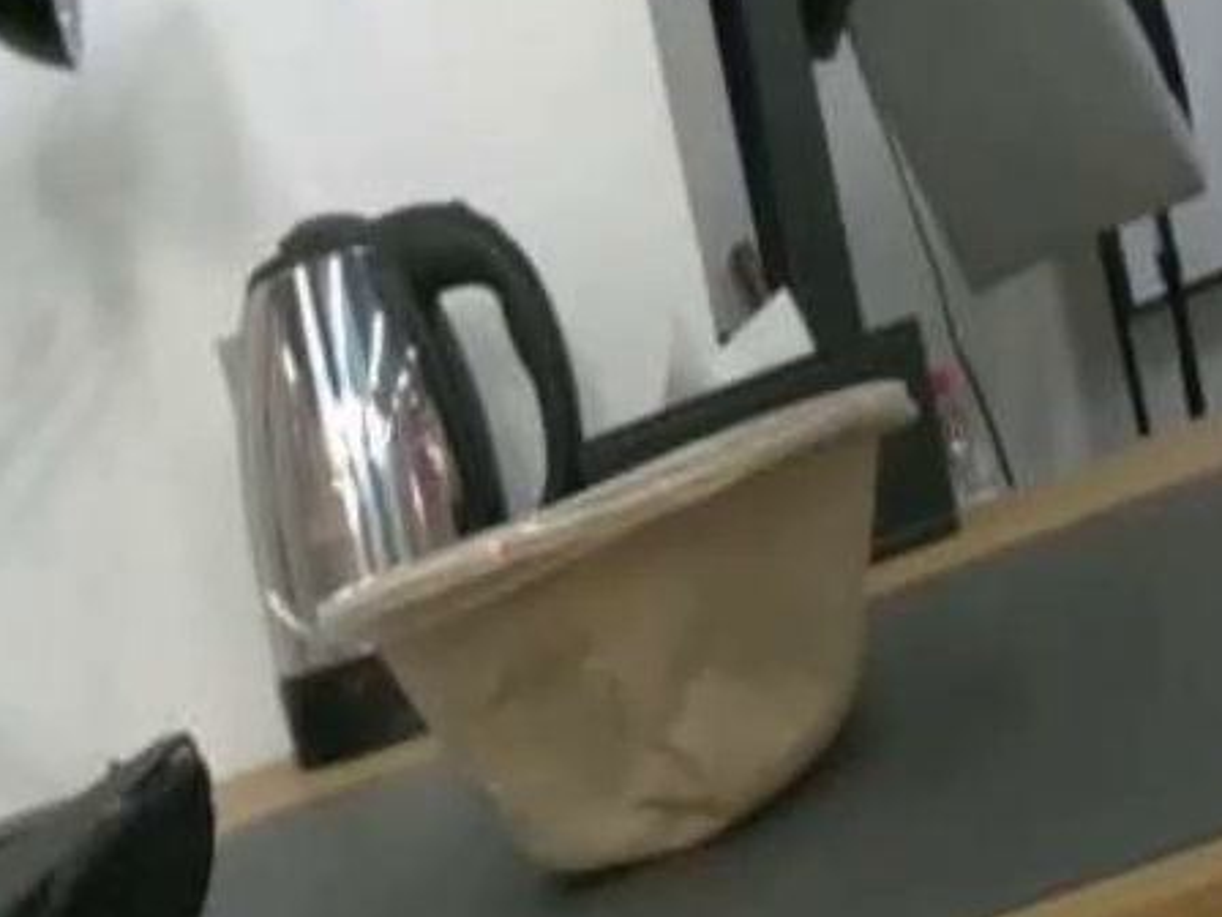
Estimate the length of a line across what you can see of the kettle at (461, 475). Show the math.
True span ≈ 19.9 cm
Edge pixels: (246, 499), (579, 462)
Span in the image = √((579 - 246)² + (499 - 462)²) = 335 px
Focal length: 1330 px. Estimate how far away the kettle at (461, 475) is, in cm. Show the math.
Distance = focal length · true span / span in the image = 1330 · 19.9 / 335 = 79.0 cm
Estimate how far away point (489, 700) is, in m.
0.320
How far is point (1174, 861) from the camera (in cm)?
25.7
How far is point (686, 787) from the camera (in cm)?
34.0
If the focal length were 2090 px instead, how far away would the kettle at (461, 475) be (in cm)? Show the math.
Distance = focal length · true span / span in the image = 2090 · 19.9 / 335 = 124.2 cm
